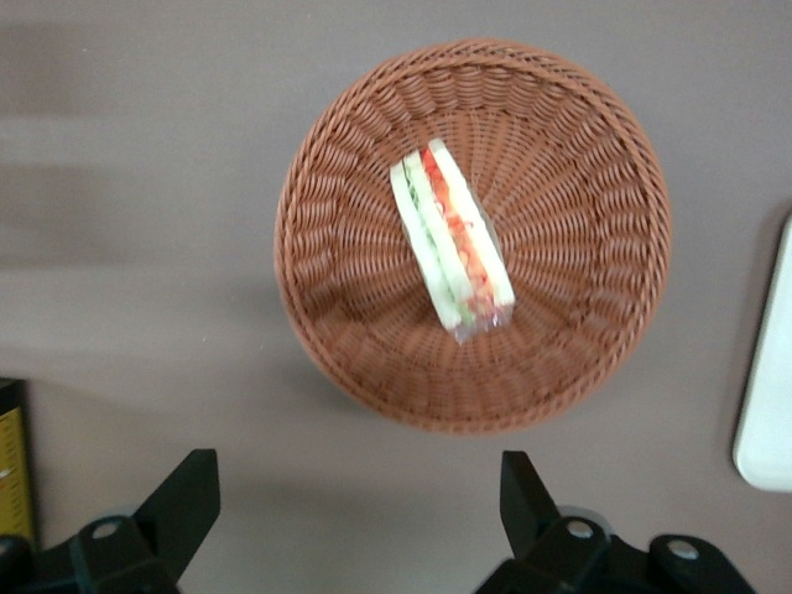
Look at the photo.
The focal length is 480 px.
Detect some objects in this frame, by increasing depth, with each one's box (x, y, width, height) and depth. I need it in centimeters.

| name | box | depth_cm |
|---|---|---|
| wrapped sandwich | [390, 139, 125, 204] | 30.9 |
| brown wicker basket | [276, 40, 395, 393] | 38.0 |

